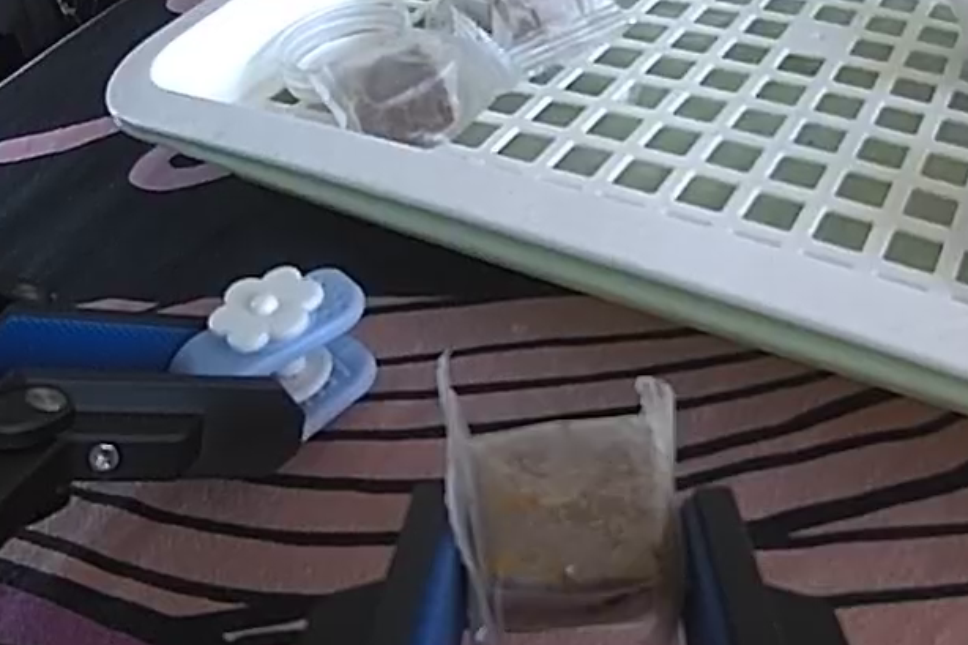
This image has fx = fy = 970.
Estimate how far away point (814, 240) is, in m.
0.20
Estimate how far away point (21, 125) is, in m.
0.30
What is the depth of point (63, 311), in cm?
16.8
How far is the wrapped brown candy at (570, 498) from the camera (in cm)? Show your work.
True span ≈ 2.8 cm
Endpoints: (446, 495), (676, 501)
Span in pixels = √((676 - 446)² + (501 - 495)²) = 230 px
Depth = focal length × true span / span in pixels = 970 × 2.8 / 230 = 11.8 cm
